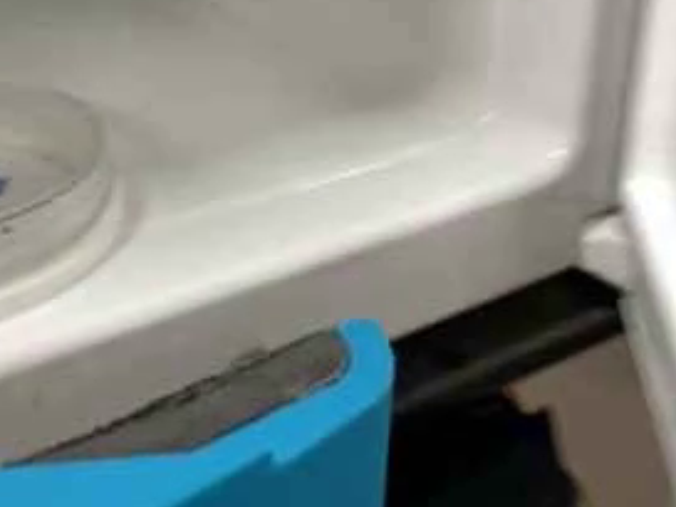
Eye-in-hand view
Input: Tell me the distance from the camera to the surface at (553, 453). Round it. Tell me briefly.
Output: Looks like 0.31 m.
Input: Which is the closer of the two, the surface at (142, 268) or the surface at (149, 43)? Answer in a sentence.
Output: The surface at (142, 268) is nearer the lens.
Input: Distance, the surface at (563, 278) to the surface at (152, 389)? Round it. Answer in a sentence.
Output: I get 0.13 m.
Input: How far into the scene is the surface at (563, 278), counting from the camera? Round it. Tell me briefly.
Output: About 0.32 m from the camera.
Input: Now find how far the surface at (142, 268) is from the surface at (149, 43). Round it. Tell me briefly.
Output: Around 0.16 m.
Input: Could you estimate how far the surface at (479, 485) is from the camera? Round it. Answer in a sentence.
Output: It's roughly 0.30 m from the lens.
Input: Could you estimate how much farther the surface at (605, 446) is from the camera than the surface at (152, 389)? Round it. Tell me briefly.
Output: 0.10 m, approximately.
